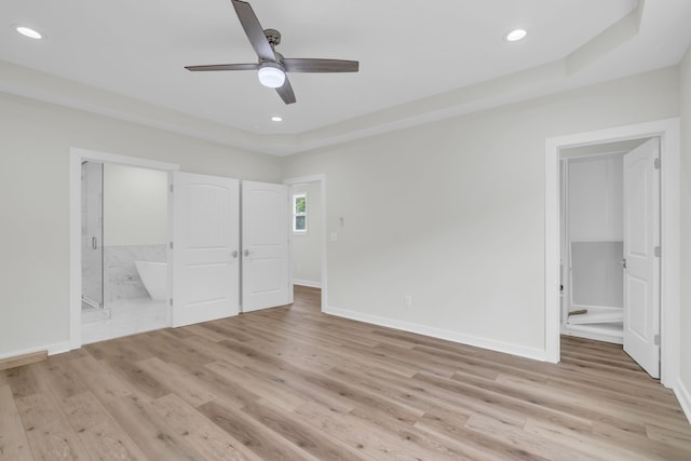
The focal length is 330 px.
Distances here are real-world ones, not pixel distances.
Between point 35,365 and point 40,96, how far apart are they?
2631mm

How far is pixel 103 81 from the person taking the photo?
3303 millimetres

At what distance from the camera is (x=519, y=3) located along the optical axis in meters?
2.19

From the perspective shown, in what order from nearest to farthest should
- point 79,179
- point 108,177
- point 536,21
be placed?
point 536,21
point 79,179
point 108,177

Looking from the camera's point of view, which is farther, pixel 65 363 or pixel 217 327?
pixel 217 327

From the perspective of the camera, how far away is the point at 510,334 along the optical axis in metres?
3.44

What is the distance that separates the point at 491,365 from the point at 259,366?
2.21m

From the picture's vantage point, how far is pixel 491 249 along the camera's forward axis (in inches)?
140

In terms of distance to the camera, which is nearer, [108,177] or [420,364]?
[420,364]

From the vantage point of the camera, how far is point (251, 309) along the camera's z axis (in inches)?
205

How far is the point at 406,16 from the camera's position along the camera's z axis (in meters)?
2.34

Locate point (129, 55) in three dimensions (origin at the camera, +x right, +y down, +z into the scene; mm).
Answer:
(-1876, -1515, 2832)

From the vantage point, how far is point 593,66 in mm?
2658

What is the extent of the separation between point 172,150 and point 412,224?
337 cm

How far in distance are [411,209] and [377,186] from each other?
2.15 feet

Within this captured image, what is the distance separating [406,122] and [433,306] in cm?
228

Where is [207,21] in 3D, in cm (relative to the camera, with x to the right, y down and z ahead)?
(-101, -153, 239)

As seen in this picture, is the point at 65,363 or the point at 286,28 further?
the point at 65,363

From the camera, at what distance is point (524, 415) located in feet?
7.47

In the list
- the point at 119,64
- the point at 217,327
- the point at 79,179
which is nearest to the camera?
the point at 119,64

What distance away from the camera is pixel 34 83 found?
10.1 feet

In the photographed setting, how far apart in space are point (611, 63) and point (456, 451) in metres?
3.09

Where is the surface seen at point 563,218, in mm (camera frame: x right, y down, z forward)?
(2863, -156, 4301)
